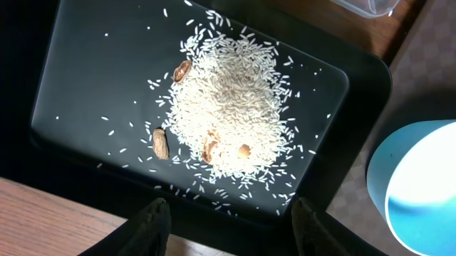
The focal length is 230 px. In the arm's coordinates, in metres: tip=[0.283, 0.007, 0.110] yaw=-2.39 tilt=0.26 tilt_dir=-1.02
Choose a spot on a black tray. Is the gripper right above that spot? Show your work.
Black tray: at (117, 193)
Spot straight below the gripper: (222, 141)
Error right in the picture ≈ -0.090 m
Error up in the picture ≈ -0.044 m
Picture right, in the arm's axes = (cos(yaw), sin(yaw)) = (cos(-2.39), sin(-2.39)) = (-0.731, -0.683)
Picture up, in the arm's axes = (-sin(yaw), cos(yaw)) = (0.683, -0.731)
Move = error right · picture right + error up · picture up = -0.090 · (-0.731, -0.683) + (-0.044) · (0.683, -0.731) = (0.036, 0.094) m
Goal = tip + move = (0.283, 0.007) + (0.036, 0.094) = (0.319, 0.101) m
Distance to move = √(0.036² + 0.094²) = 0.101 m
Lined up (within 0.02 m)? 0.101 ≥ 0.02, so no
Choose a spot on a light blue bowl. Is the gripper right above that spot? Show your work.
Light blue bowl: at (412, 164)
Spot straight below the gripper: (222, 141)
Error right in the picture ≈ 0.181 m
Error up in the picture ≈ -0.026 m
Picture right, in the arm's axes = (cos(yaw), sin(yaw)) = (cos(-2.39), sin(-2.39)) = (-0.731, -0.683)
Picture up, in the arm's axes = (-sin(yaw), cos(yaw)) = (0.683, -0.731)
Move = error right · picture right + error up · picture up = 0.181 · (-0.731, -0.683) + (-0.026) · (0.683, -0.731) = (-0.150, -0.105) m
Goal = tip + move = (0.283, 0.007) + (-0.150, -0.105) = (0.133, -0.098) m
Distance to move = √((-0.150)² + (-0.105)²) = 0.183 m
Lined up (within 0.02 m)? 0.183 ≥ 0.02, so no
